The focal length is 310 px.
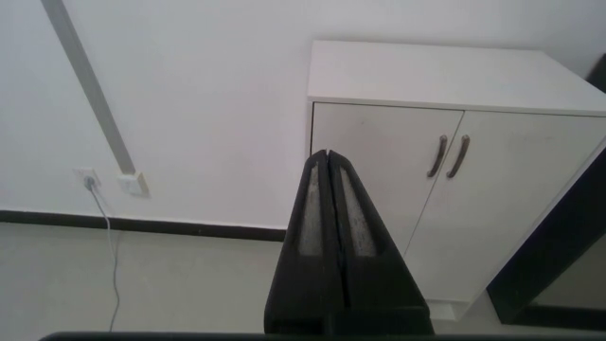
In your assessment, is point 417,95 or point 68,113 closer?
point 417,95

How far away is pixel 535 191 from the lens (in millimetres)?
562

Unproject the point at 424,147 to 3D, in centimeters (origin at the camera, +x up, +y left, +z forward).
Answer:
(4.4, -20.4, 51.5)

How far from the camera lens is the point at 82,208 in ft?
3.510

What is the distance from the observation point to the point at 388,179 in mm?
566

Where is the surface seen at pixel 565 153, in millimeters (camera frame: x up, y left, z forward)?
(32, -436, 509)

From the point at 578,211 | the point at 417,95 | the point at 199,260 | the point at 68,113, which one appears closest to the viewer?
the point at 417,95

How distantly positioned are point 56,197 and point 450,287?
124.9 cm

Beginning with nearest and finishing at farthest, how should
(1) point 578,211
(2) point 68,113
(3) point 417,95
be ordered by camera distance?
(3) point 417,95 → (1) point 578,211 → (2) point 68,113

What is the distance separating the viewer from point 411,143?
1.671 ft

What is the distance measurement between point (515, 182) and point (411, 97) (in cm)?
26.7

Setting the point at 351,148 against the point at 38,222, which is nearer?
the point at 351,148

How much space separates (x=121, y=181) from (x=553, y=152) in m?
1.056

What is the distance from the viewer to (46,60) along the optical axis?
71.5 cm

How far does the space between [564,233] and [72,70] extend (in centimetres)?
118.7

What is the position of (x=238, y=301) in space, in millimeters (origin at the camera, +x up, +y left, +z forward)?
(-400, 197, 971)

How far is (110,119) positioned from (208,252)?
0.523m

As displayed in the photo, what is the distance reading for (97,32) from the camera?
0.671 metres

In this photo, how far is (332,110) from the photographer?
47.0cm

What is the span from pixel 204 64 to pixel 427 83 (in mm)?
480

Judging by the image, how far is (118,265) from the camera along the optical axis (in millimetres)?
1044

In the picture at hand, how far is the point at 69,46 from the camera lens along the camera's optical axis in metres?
0.684

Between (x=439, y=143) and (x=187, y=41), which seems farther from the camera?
(x=187, y=41)
